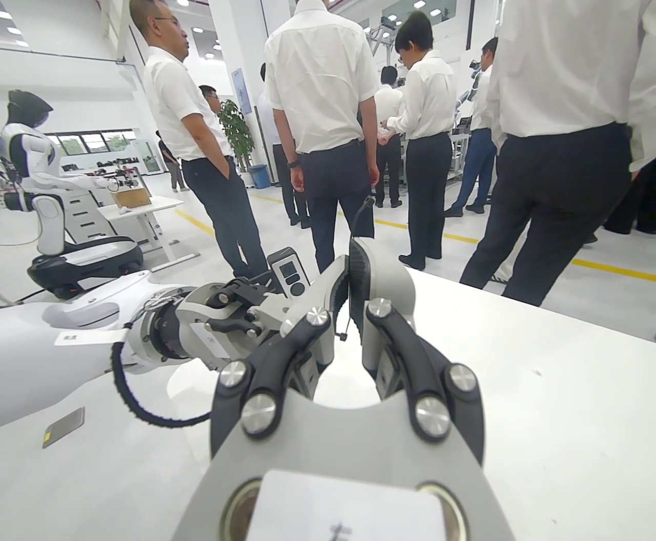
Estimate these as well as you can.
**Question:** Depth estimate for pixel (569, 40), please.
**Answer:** Pixel (569, 40) sits about 58.9 centimetres away.

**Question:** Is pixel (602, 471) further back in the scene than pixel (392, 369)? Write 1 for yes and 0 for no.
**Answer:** 1

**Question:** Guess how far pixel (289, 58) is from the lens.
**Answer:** It's 93.6 centimetres away.

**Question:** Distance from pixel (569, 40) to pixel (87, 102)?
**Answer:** It's about 752.5 centimetres.

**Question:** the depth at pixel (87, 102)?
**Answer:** Roughly 460.5 centimetres.

